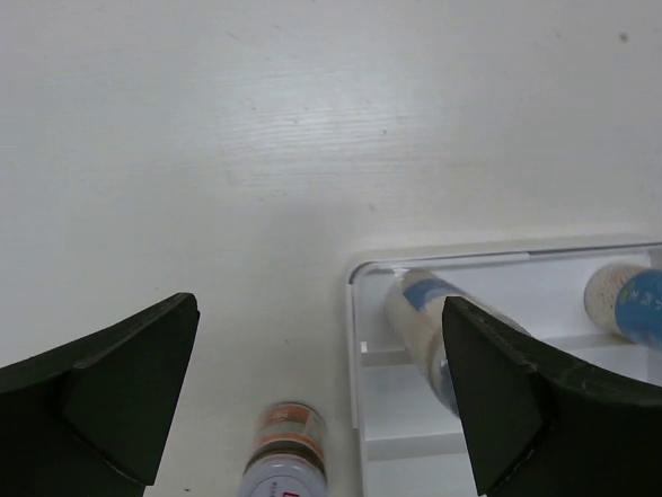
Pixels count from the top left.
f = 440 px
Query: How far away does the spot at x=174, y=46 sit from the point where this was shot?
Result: About 0.353 m from the camera.
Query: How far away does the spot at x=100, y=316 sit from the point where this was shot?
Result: About 0.373 m from the camera.
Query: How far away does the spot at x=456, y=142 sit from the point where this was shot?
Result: About 0.367 m from the camera.
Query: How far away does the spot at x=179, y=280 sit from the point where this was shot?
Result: About 0.372 m from the camera.
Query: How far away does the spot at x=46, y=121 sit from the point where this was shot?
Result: About 0.355 m from the camera.
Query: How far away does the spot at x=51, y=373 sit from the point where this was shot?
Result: About 0.080 m from the camera.
